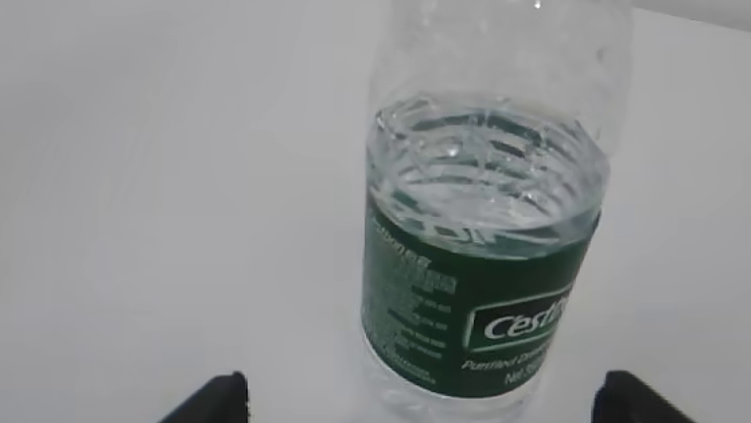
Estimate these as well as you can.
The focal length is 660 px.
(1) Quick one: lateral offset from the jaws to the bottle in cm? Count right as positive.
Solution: +5.4
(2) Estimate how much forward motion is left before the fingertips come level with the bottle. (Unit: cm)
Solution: 28.3
